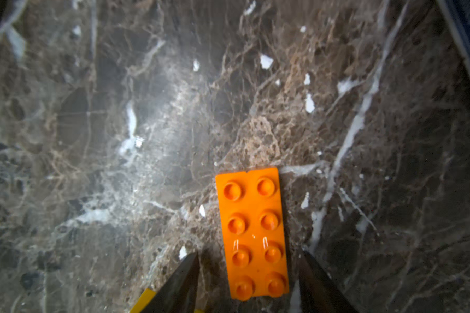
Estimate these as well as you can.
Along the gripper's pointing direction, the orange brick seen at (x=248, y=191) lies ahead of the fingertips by 1 cm.
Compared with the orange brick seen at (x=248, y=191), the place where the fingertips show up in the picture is lower.
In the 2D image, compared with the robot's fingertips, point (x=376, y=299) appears lower.
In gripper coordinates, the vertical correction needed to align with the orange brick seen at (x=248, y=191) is 4 cm up.
